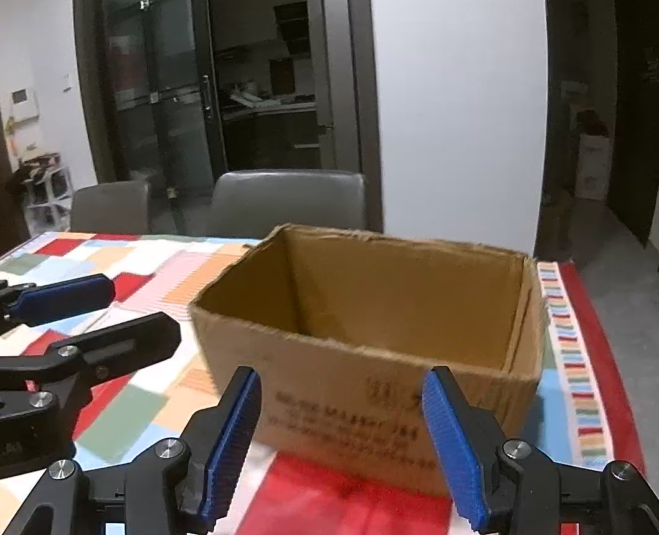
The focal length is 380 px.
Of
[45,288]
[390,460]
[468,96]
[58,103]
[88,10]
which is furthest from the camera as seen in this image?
[58,103]

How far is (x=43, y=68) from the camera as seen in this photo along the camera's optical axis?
1595 millimetres

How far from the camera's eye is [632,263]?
1.865 metres

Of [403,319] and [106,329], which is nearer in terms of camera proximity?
[106,329]

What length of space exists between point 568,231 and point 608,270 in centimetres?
56.3

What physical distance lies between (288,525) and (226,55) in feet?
13.614

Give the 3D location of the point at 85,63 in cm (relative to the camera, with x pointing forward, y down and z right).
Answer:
(153.2, -108.9, -131.5)

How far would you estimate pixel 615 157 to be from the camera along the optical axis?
251.2 centimetres

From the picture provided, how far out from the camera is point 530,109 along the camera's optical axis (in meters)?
1.093

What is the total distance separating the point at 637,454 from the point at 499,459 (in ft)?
1.038

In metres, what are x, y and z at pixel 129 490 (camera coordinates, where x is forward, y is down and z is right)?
(0.063, 0.047, -0.043)

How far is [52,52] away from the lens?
1.525 meters

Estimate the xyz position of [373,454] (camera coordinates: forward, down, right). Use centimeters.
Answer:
(25.3, 13.5, 3.1)

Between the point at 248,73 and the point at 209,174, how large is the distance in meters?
2.460

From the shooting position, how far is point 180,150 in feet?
5.695

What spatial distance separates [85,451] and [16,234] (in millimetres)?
2285

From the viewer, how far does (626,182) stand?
2.322m

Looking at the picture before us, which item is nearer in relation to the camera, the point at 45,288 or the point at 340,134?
the point at 45,288

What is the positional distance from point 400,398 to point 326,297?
189 mm

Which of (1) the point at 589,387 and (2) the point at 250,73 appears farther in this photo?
(2) the point at 250,73

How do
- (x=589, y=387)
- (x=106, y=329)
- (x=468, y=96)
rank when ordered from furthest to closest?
1. (x=468, y=96)
2. (x=589, y=387)
3. (x=106, y=329)

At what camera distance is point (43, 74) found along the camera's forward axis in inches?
63.57

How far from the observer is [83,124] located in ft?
5.547
